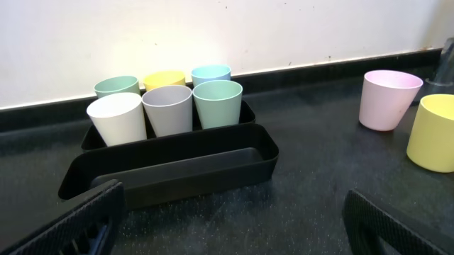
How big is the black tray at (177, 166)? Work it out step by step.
True size: about 27.5 cm
Edge pixels: (59, 189), (278, 148)
Size in the image = sqrt((278 - 59)^2 + (189 - 148)^2) = 223 px
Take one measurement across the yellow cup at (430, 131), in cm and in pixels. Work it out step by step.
True size: about 10.7 cm
Edge pixels: (430, 95), (430, 169)
Size in the image = 169 - 95 = 74 px
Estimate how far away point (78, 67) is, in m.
0.47
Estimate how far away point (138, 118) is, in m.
0.35
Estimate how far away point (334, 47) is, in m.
0.55
